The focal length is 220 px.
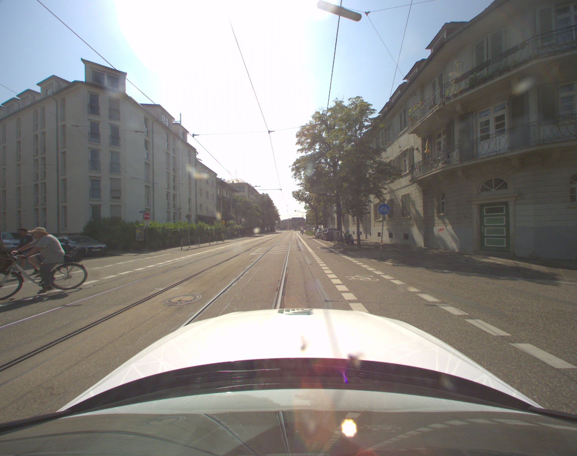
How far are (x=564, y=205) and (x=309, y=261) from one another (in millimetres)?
10632

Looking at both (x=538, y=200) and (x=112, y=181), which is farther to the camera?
(x=112, y=181)

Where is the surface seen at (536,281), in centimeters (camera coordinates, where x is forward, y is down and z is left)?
(640, 160, -723)

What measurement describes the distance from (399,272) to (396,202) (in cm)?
1201

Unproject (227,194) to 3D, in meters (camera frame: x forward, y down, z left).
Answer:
(56.59, -8.43, 17.11)

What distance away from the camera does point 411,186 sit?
51.4 feet

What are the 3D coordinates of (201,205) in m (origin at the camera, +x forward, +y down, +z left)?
(40.97, -3.91, 17.27)

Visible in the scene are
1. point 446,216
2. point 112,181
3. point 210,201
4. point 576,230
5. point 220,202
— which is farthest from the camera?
point 220,202

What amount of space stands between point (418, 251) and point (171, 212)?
3052 centimetres

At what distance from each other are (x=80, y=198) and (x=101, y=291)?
21518mm

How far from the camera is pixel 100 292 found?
5.68m

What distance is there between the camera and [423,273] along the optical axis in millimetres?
7515

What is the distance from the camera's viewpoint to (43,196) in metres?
23.4

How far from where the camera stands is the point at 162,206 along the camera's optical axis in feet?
93.1

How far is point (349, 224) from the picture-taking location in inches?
1333

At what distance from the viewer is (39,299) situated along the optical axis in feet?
17.2

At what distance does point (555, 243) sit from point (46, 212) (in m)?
39.5

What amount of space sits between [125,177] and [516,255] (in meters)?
30.6

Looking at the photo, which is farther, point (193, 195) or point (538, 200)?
point (193, 195)

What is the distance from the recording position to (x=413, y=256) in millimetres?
11221

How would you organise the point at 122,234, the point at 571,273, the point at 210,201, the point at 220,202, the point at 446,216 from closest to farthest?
the point at 571,273 < the point at 446,216 < the point at 122,234 < the point at 210,201 < the point at 220,202

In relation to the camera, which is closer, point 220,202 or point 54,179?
point 54,179

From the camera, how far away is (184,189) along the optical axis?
3431 cm
